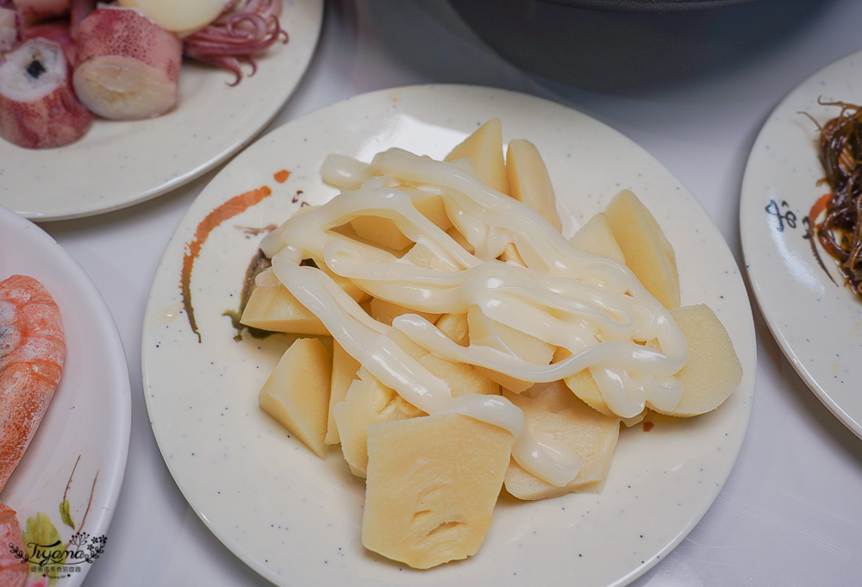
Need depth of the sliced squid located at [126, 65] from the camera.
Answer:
0.367 meters
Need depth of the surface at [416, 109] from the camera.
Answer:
0.374 meters
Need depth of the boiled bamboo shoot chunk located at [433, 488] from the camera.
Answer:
0.279 meters
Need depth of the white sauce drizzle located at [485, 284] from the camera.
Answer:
0.298 meters
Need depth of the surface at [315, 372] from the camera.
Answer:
0.309 meters
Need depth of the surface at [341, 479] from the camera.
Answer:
0.303 meters
